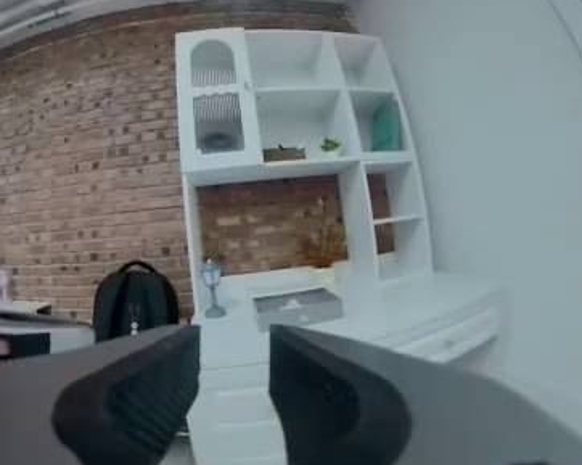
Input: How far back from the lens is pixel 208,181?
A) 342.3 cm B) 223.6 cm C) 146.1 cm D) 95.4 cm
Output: D) 95.4 cm
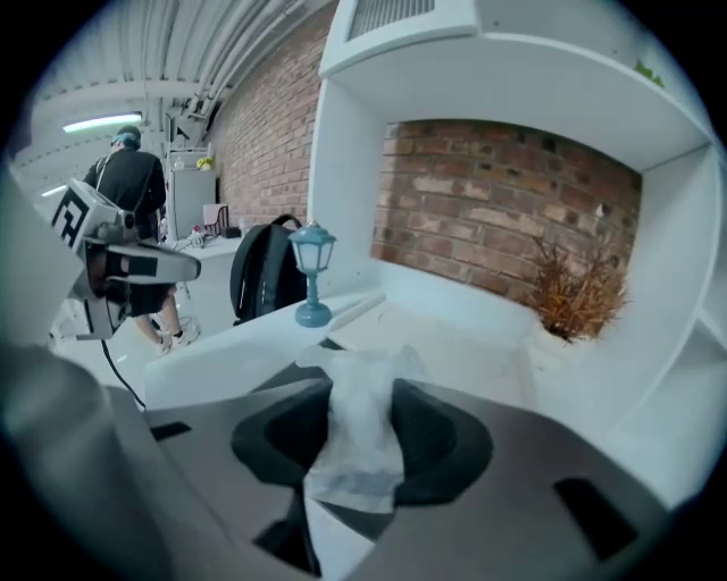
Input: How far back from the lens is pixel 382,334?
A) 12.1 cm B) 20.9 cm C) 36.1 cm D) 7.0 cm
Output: B) 20.9 cm
